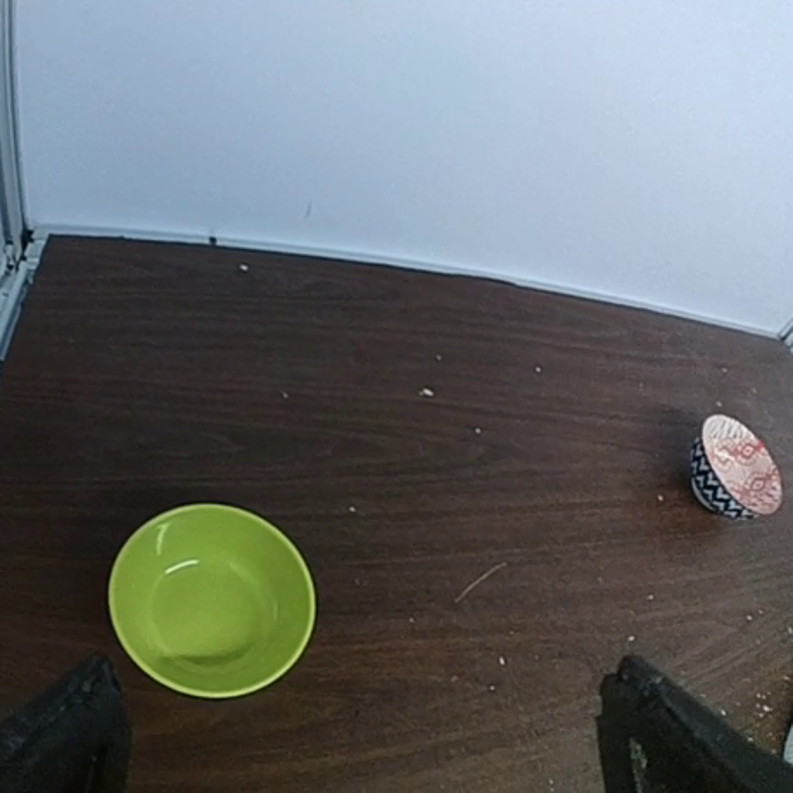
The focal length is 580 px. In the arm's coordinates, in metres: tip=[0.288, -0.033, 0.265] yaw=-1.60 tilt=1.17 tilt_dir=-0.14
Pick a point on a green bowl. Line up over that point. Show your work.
Green bowl: pixel (211, 586)
Spot straight below the gripper: (246, 780)
Gap right in the image ≈ -0.032 m
Gap up in the image ≈ 0.114 m
Image right, in the arm's axes = (cos(yaw), sin(yaw)) = (cos(-1.60), sin(-1.60)) = (-0.029, -1.000)
Image up, in the arm's axes = (-sin(yaw), cos(yaw)) = (1.000, -0.029)
Move = gap right × image right + gap up × image up = -0.032 × (-0.029, -1.000) + 0.114 × (1.000, -0.029) = (0.115, 0.029) m
Target = tip + move = (0.288, -0.033) + (0.115, 0.029) = (0.403, -0.004) m
Length of the move = √(0.115² + 0.029²) = 0.119 m
Lined up before moving (within 0.02 m)? 0.119 ≥ 0.02, so no
